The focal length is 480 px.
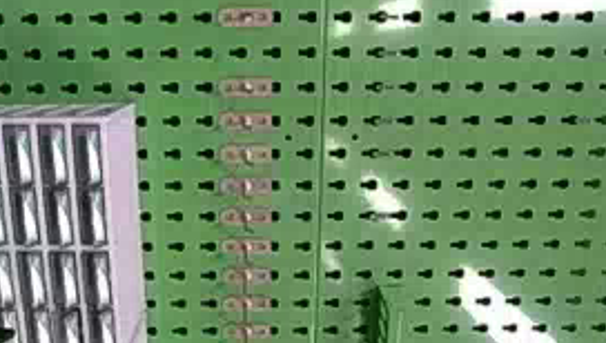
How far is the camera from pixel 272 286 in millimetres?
782

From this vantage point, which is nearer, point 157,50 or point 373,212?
point 157,50

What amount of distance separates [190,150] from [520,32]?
509 millimetres

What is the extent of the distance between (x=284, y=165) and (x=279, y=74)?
0.451 feet

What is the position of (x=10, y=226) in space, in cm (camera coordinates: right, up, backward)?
(-35.8, -6.7, -55.0)

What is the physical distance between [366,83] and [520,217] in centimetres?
33.7

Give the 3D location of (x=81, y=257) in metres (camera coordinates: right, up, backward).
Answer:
(-0.277, -0.107, -0.574)

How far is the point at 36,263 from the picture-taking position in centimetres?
56.9

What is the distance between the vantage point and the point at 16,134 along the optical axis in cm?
53.0

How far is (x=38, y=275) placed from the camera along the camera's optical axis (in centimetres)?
57.2

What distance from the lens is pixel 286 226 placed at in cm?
75.9

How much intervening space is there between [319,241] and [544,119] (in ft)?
1.273

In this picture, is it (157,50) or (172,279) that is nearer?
(157,50)

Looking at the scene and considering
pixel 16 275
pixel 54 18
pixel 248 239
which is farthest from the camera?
pixel 248 239

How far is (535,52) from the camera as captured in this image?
2.411ft

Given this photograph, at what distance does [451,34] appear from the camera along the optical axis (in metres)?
0.713

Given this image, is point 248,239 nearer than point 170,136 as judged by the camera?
No

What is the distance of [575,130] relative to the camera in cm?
77.3

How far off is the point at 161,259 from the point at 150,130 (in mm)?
209

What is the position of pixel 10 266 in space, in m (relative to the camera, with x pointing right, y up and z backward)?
(-0.369, -0.120, -0.568)

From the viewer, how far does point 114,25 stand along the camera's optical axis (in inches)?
25.66

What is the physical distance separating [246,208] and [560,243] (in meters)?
0.503

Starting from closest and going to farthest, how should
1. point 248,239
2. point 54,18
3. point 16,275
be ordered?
point 16,275 < point 54,18 < point 248,239
